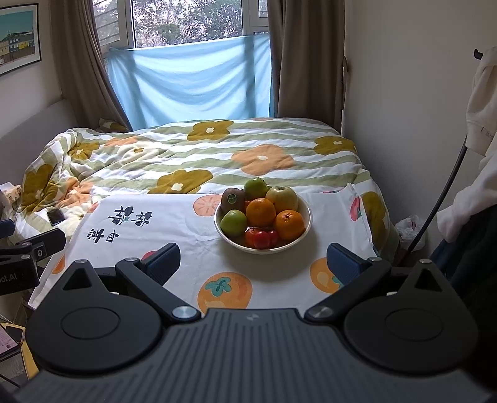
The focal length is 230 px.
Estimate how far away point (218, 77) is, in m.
1.597
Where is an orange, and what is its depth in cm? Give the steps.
Position in the image: (261, 211)
Endpoints: (246, 215), (275, 210)
Size in the image = √((275 - 246)² + (215 - 210)²) = 29 px
Real size ≈ 5.7 cm
Distance = focal length × real size / size in the image = 230 × 5.7 / 29 = 45.2 cm
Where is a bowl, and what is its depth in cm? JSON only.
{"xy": [232, 242], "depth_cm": 41.0}
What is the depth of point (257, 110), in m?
1.766
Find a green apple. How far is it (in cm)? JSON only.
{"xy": [283, 197], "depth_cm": 47.3}
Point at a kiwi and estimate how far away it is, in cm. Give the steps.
Position in the image: (233, 197)
Endpoints: (221, 200), (244, 200)
Size in the image = 244 - 221 = 23 px
Real size ≈ 4.9 cm
Distance = focal length × real size / size in the image = 230 × 4.9 / 23 = 49.0 cm
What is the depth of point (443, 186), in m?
0.632
